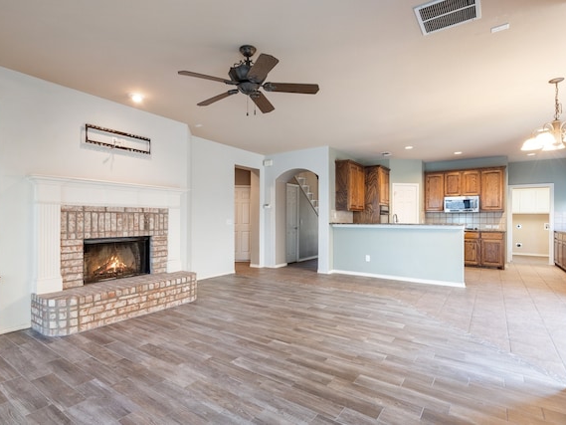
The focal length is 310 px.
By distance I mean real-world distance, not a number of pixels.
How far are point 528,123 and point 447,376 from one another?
4.65 m

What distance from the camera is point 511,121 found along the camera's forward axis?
492 centimetres

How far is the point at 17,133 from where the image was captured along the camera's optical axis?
127 inches

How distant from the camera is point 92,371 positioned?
7.76 ft

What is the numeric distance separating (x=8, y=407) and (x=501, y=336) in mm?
4188

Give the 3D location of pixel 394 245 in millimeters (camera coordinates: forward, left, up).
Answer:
(6045, -2171, -641)

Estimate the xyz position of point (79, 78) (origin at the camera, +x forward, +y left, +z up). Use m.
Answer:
(3.33, 2.26, 1.49)

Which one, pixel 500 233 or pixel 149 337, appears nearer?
pixel 149 337

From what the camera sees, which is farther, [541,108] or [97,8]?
[541,108]

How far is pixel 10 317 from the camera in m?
3.15

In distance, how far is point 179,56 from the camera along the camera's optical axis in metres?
2.90

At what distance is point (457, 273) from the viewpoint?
5419mm

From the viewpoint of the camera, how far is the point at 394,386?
2.21m

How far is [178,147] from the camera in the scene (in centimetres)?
491

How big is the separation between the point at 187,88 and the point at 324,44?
172cm

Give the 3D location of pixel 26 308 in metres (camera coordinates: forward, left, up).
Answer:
(3.26, 2.79, -1.04)

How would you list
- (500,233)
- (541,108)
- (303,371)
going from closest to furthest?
1. (303,371)
2. (541,108)
3. (500,233)

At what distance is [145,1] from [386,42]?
6.39ft

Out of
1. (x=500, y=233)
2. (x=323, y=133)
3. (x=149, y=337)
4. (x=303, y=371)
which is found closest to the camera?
(x=303, y=371)

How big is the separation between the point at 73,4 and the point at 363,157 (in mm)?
6793

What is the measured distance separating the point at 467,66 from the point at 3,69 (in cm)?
475

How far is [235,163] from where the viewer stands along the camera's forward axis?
6671 millimetres

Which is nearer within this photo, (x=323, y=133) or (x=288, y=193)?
(x=323, y=133)
